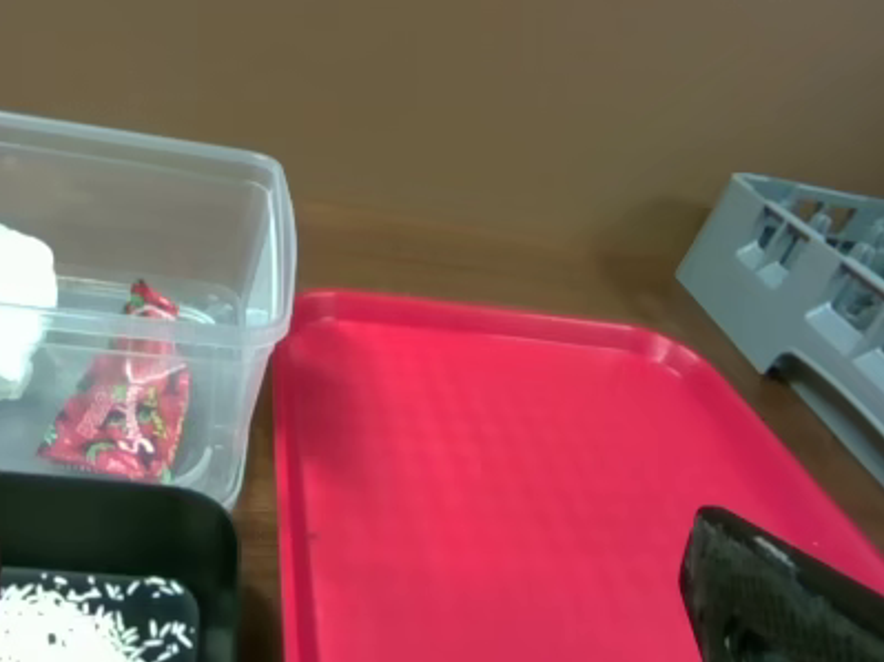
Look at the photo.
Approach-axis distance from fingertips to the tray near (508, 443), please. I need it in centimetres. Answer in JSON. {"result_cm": 24.5}
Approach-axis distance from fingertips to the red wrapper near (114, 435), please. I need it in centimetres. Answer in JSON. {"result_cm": 18.8}
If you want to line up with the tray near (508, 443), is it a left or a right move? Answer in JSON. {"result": "right"}
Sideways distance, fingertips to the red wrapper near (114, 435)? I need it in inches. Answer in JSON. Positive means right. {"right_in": -4.0}
